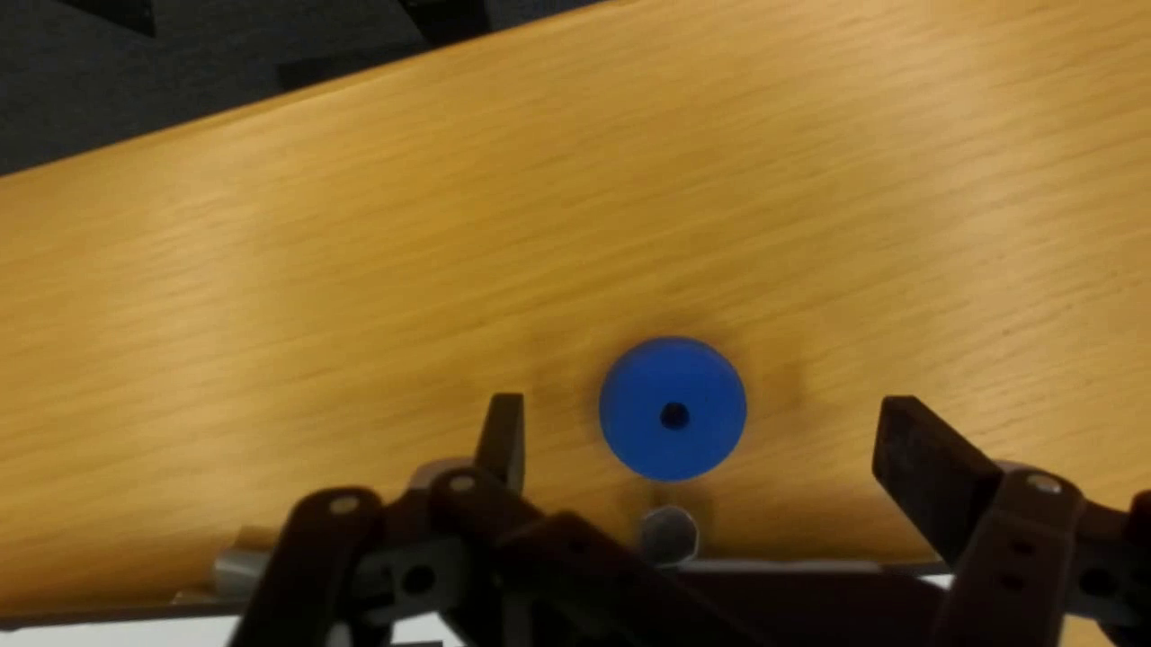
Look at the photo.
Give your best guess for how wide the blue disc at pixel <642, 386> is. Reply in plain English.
Width-wise, the blue disc at pixel <642, 386> comes in at 1.5 in.
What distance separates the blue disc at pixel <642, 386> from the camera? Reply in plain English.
The depth of the blue disc at pixel <642, 386> is 6.7 in.
